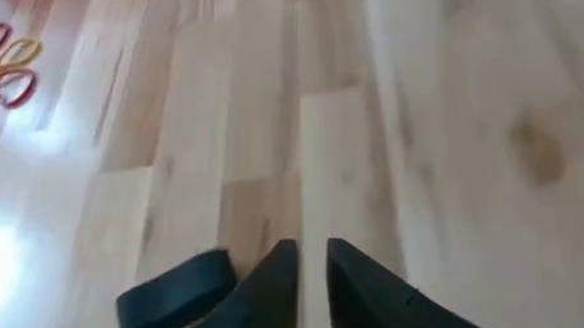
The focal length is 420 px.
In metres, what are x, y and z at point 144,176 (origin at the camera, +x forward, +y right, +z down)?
(0.240, -0.086, 0.007)

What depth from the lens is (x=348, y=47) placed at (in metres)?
0.252

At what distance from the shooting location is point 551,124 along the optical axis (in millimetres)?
194

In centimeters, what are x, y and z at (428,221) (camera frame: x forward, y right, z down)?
(18.5, 6.0, 2.5)

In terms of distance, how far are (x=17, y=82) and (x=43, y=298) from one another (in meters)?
0.193

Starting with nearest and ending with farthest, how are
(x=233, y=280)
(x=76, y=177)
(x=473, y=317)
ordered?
(x=473, y=317), (x=233, y=280), (x=76, y=177)

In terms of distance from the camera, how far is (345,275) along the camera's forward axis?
0.272ft

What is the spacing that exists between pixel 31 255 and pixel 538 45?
296 millimetres

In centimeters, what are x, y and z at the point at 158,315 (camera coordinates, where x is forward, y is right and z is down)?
(17.7, -5.9, 6.6)

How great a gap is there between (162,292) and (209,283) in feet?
0.076

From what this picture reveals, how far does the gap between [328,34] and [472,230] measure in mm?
146

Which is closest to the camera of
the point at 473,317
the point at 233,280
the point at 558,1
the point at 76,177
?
the point at 473,317

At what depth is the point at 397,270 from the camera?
0.177 meters

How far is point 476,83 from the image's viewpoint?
0.710 ft

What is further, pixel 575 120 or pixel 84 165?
pixel 84 165

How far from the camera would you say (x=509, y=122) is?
0.200 m

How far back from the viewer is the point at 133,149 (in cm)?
25.4

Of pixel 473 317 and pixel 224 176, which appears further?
pixel 224 176

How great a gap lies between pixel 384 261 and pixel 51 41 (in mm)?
320

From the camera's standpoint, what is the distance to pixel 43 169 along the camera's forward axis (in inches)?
10.42

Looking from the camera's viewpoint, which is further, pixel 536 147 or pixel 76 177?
pixel 76 177

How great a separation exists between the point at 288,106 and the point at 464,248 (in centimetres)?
11.9

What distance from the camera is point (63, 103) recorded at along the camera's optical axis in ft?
0.964
